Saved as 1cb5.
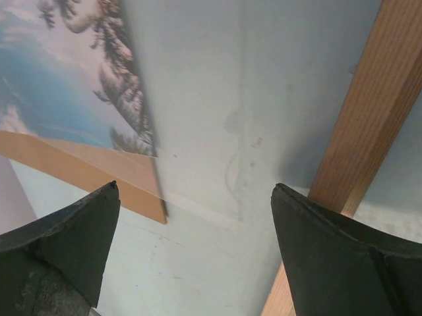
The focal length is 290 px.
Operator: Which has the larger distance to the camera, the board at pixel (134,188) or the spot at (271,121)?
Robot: The board at pixel (134,188).
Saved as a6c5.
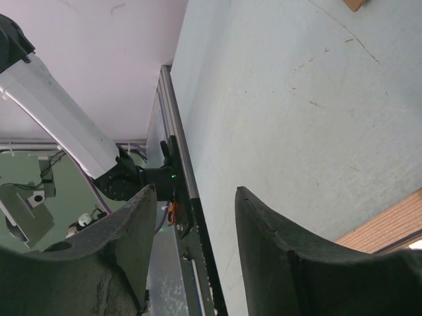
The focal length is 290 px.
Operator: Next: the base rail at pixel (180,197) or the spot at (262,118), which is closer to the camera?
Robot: The spot at (262,118).
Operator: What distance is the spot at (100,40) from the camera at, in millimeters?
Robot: 601 millimetres.
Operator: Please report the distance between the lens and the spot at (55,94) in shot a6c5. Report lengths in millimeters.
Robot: 387 millimetres.
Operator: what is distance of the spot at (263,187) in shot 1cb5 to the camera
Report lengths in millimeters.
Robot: 164 millimetres.
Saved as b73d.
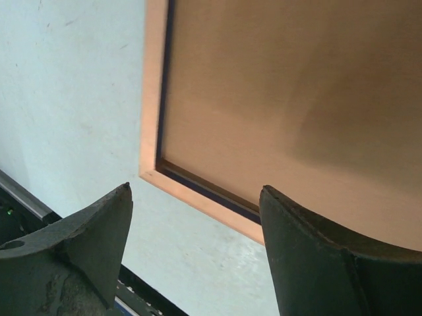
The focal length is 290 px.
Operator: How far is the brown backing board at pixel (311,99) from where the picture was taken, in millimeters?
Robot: 153 millimetres.
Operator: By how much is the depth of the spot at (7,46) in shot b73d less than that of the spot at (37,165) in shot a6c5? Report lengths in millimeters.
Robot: 570 millimetres.
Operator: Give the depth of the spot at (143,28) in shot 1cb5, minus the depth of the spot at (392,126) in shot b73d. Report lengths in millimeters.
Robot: 26 millimetres.
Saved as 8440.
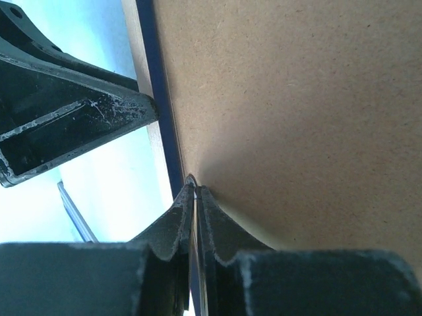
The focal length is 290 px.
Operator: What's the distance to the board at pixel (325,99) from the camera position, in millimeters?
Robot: 87 millimetres.
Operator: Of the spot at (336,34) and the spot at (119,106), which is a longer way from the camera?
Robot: The spot at (119,106).
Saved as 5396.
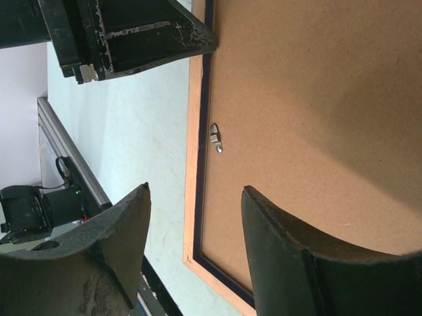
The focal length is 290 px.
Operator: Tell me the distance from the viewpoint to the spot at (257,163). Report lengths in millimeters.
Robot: 208 millimetres.
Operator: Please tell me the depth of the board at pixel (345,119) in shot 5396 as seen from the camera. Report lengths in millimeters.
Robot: 159 millimetres.
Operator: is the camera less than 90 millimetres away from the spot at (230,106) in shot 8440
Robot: No.
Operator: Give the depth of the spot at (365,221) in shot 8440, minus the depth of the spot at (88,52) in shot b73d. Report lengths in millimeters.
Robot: -136 millimetres.
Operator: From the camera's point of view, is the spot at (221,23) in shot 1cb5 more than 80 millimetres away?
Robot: Yes.
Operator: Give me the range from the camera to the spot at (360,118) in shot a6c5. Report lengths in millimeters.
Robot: 179 millimetres.
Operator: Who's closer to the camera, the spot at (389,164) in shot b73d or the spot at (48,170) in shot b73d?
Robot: The spot at (389,164) in shot b73d.
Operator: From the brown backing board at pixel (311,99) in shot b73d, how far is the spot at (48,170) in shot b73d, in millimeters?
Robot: 324 millimetres.
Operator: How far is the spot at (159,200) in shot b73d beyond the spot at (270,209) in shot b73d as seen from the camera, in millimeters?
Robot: 130 millimetres.
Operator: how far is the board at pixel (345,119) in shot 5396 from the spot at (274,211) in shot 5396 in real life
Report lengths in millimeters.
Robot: 85 millimetres.
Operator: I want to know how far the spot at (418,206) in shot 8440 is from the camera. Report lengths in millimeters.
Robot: 77 millimetres.
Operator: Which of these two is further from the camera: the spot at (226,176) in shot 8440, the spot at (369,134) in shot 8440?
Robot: The spot at (226,176) in shot 8440.
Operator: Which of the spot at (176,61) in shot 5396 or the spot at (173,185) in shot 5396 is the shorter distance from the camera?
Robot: The spot at (176,61) in shot 5396.
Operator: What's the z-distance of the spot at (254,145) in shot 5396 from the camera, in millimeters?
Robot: 206 millimetres.
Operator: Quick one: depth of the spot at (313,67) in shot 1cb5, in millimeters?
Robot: 121 millimetres.
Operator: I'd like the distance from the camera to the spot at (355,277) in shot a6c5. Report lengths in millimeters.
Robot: 43 millimetres.
